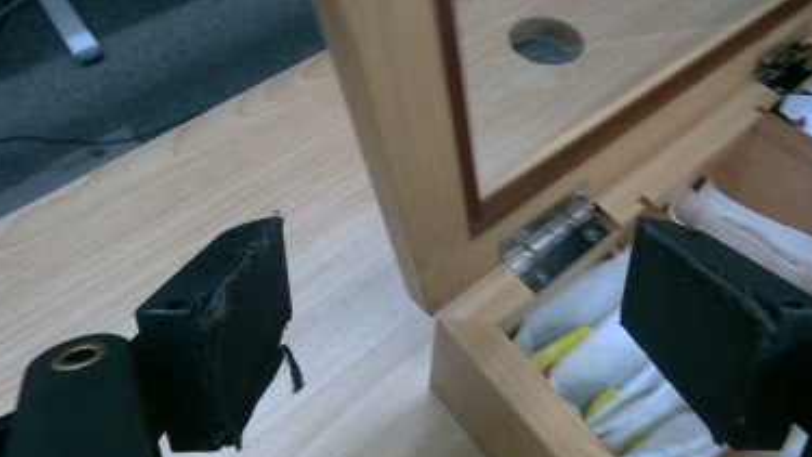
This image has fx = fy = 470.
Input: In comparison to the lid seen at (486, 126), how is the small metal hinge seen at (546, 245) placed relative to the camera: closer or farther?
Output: closer
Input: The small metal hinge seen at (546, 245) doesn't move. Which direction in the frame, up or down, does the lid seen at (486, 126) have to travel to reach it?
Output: down
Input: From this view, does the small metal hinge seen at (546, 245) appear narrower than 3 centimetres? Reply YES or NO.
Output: YES
